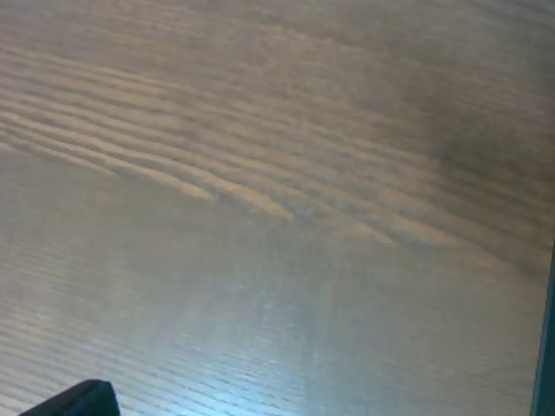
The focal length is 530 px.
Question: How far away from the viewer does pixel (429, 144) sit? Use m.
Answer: Maybe 0.377 metres.

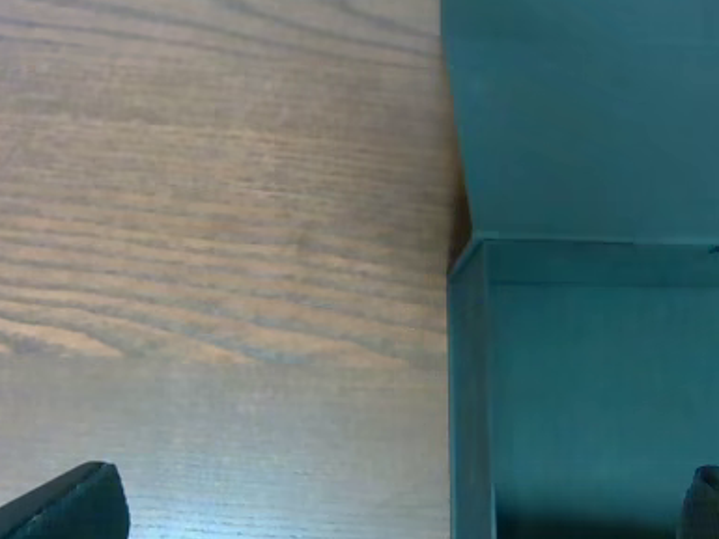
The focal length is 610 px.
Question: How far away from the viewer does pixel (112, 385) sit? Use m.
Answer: Maybe 0.342 metres.

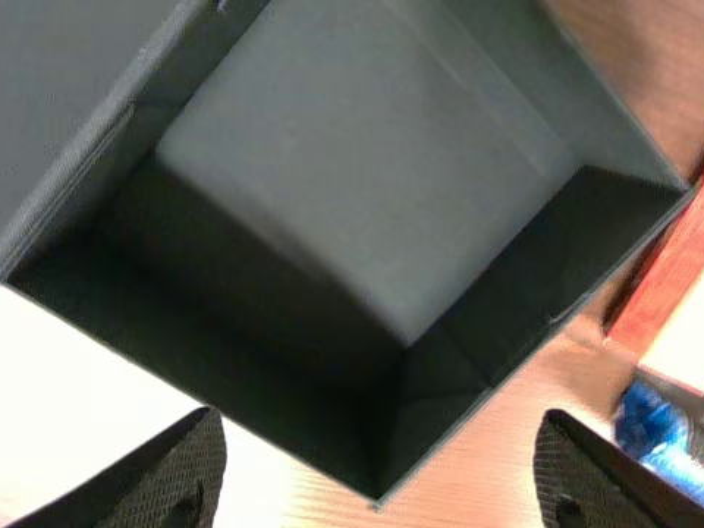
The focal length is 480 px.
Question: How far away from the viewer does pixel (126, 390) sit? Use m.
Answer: Maybe 0.274 metres.

